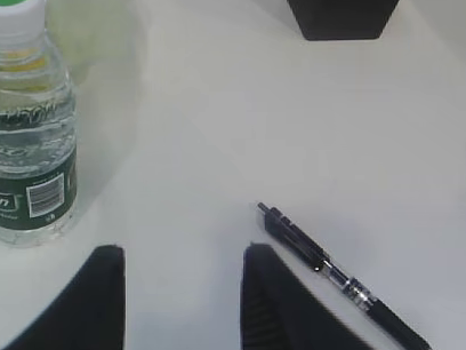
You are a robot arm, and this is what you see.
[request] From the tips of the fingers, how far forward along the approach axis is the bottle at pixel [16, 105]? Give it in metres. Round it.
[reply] Looks like 0.14 m.
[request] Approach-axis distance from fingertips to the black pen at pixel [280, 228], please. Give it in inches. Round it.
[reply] I'd say 9 in.
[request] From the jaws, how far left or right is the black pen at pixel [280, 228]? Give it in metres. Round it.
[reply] Probably 0.07 m right.
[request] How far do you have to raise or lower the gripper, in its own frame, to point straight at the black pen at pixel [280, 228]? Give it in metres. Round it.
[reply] It's 0.12 m down in the gripper's frame.
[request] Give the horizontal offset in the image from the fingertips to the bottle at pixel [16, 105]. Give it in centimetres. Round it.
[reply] Just about 7 cm left.
